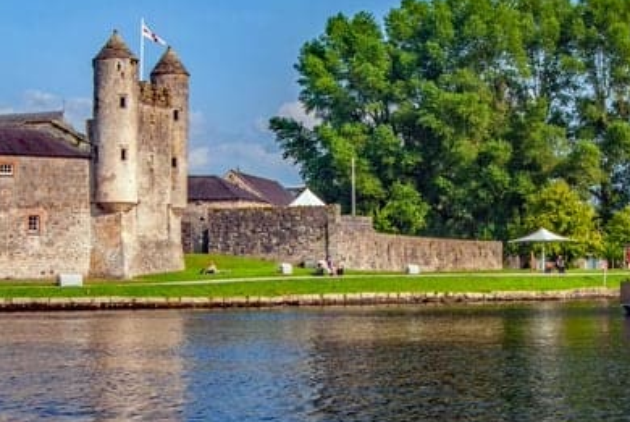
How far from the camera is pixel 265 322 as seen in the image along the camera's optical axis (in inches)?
1884

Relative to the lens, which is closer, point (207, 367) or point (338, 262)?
point (207, 367)

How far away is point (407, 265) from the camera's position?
76210 mm

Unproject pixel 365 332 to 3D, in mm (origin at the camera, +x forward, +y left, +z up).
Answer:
(42149, -1539, -3674)

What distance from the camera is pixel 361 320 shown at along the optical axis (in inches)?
1914

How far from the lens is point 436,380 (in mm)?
26937

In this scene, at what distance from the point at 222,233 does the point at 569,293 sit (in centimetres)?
2049

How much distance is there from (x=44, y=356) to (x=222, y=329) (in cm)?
1151

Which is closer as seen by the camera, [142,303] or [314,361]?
[314,361]

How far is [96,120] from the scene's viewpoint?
2656 inches

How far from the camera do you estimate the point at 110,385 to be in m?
26.5

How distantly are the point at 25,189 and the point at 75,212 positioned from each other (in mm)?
2499

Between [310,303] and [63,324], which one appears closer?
[63,324]

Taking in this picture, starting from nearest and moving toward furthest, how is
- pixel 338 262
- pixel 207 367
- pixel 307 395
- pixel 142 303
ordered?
pixel 307 395 → pixel 207 367 → pixel 142 303 → pixel 338 262

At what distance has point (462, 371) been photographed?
1144 inches

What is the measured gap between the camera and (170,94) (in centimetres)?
7223

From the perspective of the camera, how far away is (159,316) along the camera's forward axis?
52.1 metres

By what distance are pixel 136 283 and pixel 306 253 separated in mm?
14677

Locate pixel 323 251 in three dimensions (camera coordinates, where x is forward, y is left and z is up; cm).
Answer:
(7448, -48, -216)

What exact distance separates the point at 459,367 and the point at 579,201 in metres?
50.1

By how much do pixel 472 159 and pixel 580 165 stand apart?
6196 millimetres

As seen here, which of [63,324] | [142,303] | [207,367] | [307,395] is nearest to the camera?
[307,395]

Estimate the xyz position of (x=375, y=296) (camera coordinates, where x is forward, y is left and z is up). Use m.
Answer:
(63.13, -2.74, -3.88)
